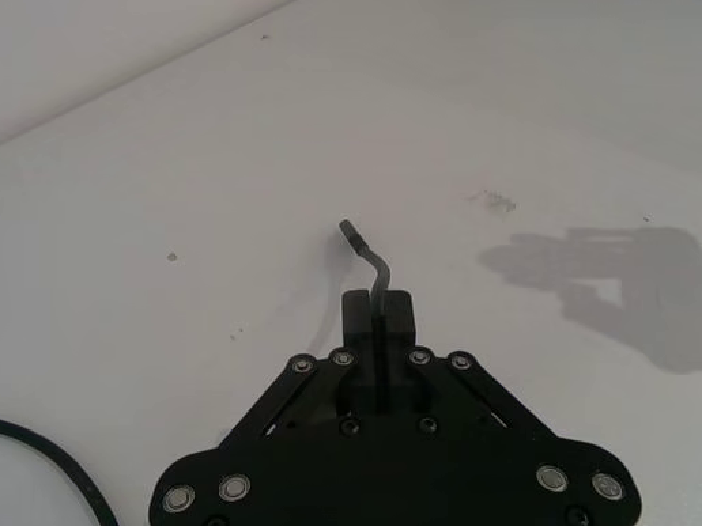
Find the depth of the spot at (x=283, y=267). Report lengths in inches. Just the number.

11.5

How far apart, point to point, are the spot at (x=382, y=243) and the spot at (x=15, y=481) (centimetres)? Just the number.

20.4

